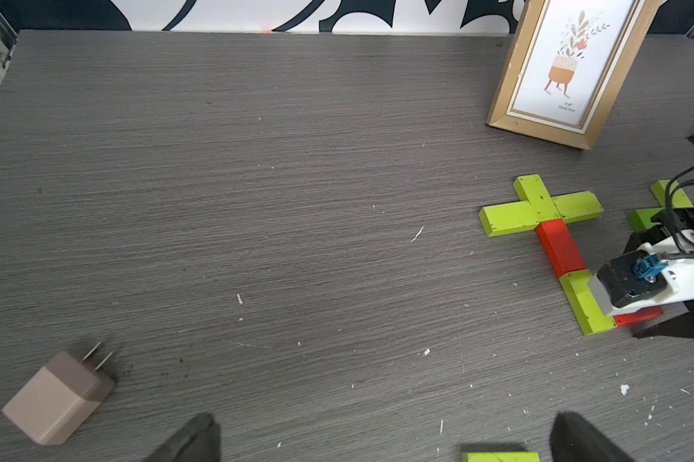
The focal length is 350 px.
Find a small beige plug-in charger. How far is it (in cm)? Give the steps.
Position in the image: (68, 387)
Edges: (42, 367), (90, 414)
Span in pixels = sqrt((90 - 42)**2 + (414 - 367)**2) = 67 px
Real span ~ 4.6 cm
Distance from the camera = focal length * real span / span in pixels = 350 * 4.6 / 67 = 24.0 cm
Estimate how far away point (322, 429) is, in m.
0.277
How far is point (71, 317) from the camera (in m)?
0.291
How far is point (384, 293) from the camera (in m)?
0.338
